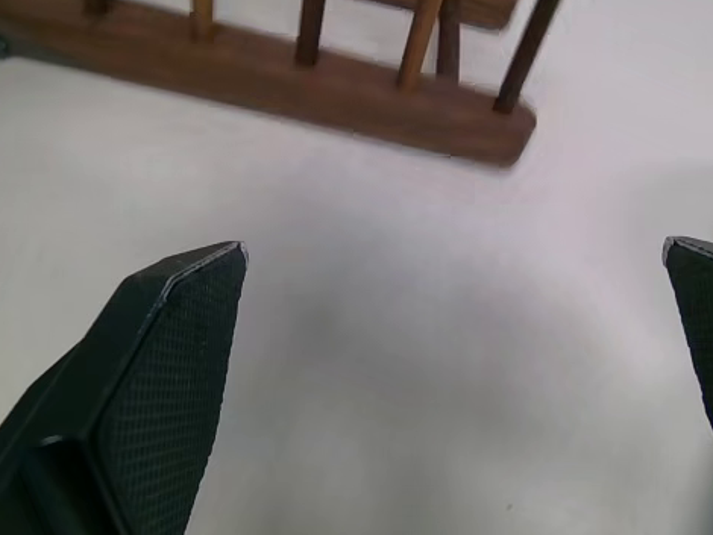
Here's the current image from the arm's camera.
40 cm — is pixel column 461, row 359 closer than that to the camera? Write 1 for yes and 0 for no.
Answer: 1
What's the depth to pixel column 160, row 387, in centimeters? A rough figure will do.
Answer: 7 cm
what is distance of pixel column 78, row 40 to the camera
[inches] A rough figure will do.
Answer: 8 in
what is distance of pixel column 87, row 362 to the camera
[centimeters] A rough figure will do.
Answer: 7 cm
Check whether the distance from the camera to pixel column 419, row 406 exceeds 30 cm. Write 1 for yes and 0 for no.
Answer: 0
